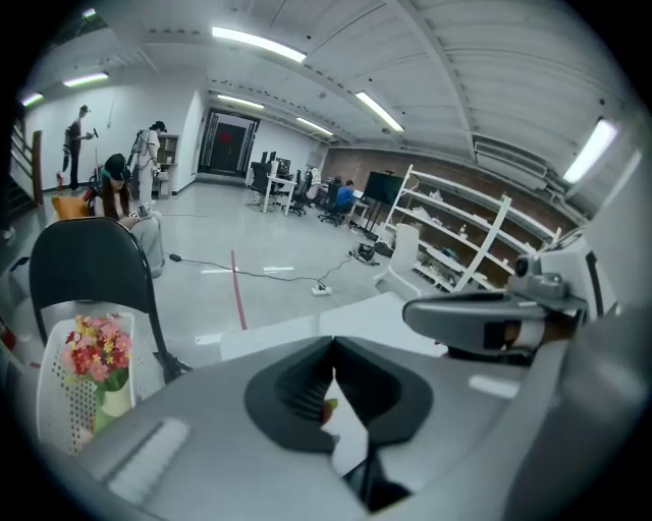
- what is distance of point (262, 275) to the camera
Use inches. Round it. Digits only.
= 54
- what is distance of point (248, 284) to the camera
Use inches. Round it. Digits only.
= 47
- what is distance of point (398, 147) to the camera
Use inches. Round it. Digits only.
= 136
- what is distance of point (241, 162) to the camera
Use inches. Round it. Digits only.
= 188
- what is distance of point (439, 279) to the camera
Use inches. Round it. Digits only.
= 95
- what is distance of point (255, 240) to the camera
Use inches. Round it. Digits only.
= 74
